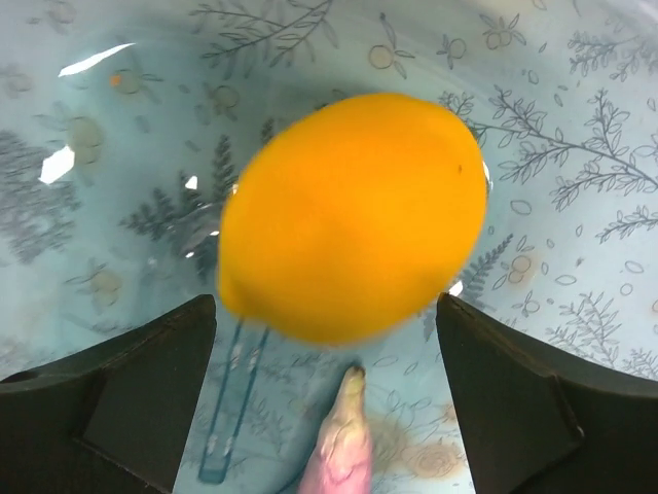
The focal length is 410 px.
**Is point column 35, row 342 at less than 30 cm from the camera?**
yes

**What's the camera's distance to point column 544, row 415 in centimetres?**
7.5 cm

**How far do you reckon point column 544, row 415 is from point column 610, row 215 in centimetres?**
13.3 cm

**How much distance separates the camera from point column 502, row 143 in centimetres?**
15.5 cm

